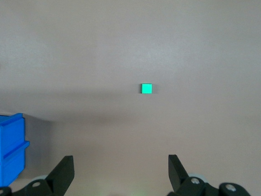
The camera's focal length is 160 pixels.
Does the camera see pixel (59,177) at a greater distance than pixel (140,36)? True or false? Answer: False
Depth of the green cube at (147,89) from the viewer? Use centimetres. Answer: 59.7
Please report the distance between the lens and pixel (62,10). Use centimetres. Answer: 57.3
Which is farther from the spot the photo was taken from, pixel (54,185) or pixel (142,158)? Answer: pixel (142,158)
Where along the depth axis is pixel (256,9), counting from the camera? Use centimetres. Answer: 56.7
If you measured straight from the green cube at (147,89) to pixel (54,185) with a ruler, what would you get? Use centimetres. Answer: 50.5
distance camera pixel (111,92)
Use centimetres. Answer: 62.2
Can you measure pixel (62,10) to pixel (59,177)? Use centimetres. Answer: 61.4
